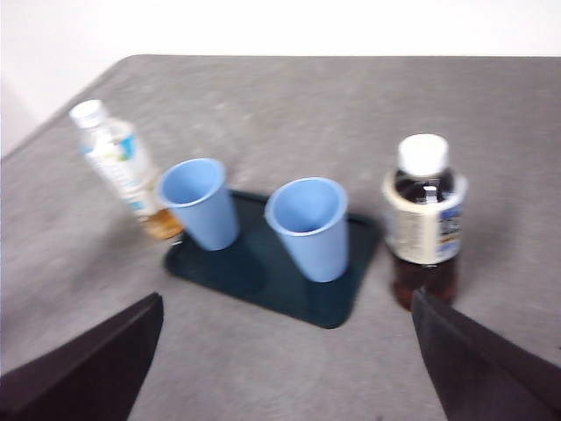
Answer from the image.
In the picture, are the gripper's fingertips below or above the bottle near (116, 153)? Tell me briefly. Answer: The gripper's fingertips appear below the bottle near (116, 153) in the picture.
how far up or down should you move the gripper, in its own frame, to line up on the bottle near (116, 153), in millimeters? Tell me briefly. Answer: Move the gripper 38 millimeters down.
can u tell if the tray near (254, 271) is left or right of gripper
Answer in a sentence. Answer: The lateral correction needed for the tray near (254, 271) is to the left.
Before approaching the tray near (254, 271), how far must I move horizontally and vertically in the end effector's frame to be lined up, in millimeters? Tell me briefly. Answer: Go 42 millimeters left and 184 millimeters down.
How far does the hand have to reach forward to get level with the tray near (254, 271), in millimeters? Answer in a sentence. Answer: The gripper's remaining advance to be level with the tray near (254, 271) is 337 millimeters.
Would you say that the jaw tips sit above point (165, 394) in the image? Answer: Yes.
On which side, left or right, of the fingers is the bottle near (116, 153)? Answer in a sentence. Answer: Relative to the gripper, the bottle near (116, 153) is on the left.
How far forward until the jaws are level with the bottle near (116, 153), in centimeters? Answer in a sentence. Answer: Along the tool axis, the bottle near (116, 153) sits beyond the tool tip by 36.9 centimeters.
